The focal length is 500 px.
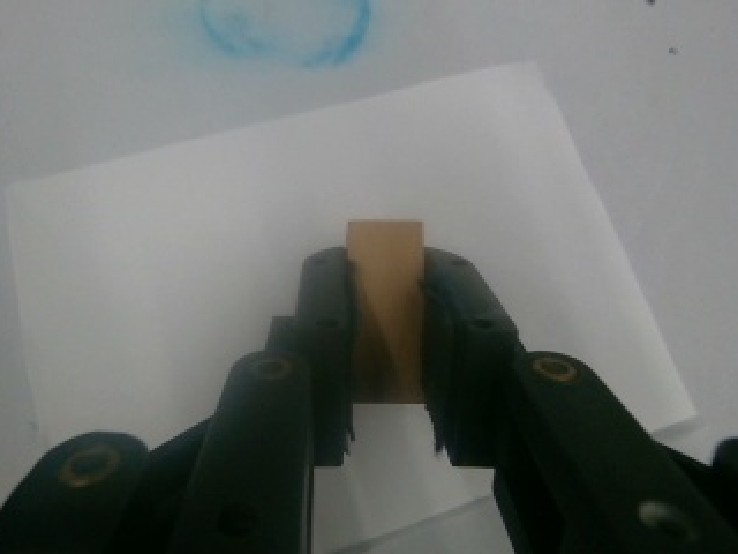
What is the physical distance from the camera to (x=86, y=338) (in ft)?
0.368

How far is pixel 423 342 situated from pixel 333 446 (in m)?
0.028

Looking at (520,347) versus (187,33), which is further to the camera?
(187,33)

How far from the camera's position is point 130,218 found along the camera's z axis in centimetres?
12.0

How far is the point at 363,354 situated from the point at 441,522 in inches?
1.85

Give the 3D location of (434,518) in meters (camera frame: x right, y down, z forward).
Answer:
(0.015, 0.055, 0.114)

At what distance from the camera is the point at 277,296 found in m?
0.121

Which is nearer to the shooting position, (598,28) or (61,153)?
(61,153)

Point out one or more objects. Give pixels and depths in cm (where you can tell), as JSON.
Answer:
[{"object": "small tan block", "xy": [386, 305], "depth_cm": 9.9}, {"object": "blue ring stain", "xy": [287, 28]}, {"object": "white paper sheet", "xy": [155, 266], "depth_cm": 11.8}]

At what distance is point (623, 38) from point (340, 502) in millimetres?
154

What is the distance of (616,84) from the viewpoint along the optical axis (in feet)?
0.491

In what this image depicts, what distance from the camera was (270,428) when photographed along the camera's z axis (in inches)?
2.47

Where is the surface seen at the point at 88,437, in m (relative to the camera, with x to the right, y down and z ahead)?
(-0.037, 0.021, 0.063)

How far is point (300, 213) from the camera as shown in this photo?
127 millimetres

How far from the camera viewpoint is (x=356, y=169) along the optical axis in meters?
0.132

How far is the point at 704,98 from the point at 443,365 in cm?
12.9

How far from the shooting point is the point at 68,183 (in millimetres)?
120

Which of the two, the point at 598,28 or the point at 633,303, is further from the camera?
the point at 598,28
